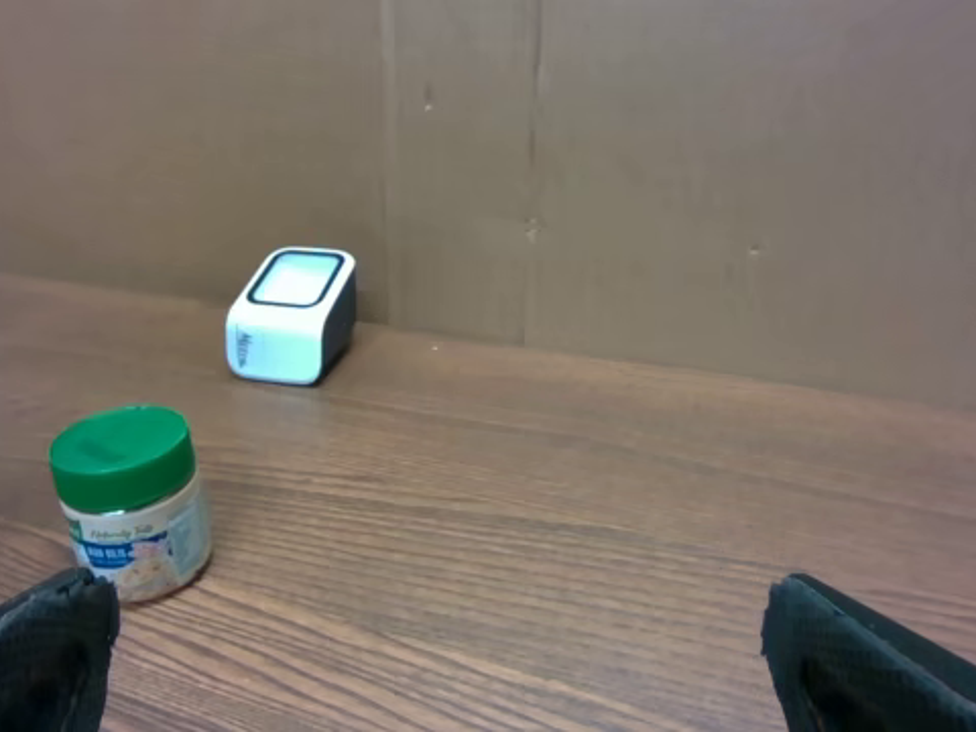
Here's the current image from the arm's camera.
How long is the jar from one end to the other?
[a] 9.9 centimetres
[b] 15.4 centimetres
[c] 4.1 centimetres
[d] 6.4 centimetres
[a] 9.9 centimetres
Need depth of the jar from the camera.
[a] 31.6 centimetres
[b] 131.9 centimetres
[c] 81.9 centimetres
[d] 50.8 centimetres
[a] 31.6 centimetres
